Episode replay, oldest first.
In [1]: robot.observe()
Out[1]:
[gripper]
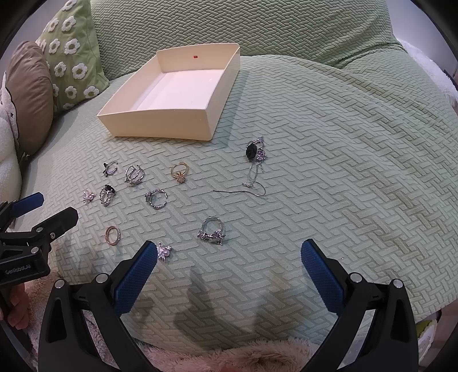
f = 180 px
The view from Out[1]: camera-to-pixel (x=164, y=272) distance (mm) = 147
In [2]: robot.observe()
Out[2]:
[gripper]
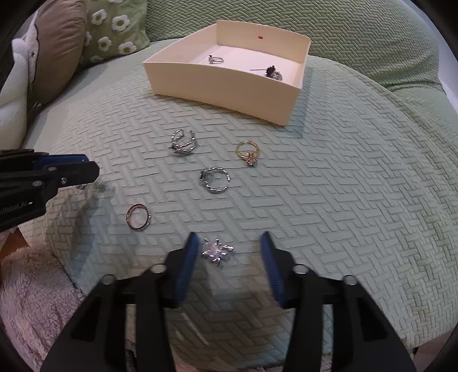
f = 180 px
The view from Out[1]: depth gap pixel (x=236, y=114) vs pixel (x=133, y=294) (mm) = 148
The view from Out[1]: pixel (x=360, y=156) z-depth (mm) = 163
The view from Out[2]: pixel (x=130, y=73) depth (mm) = 222
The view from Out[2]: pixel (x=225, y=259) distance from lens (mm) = 119
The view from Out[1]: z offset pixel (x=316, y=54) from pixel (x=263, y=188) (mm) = 106
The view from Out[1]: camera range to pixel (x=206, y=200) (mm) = 172
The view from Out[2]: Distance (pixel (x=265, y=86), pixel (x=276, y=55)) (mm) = 194
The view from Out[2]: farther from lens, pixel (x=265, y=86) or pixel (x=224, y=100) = pixel (x=224, y=100)
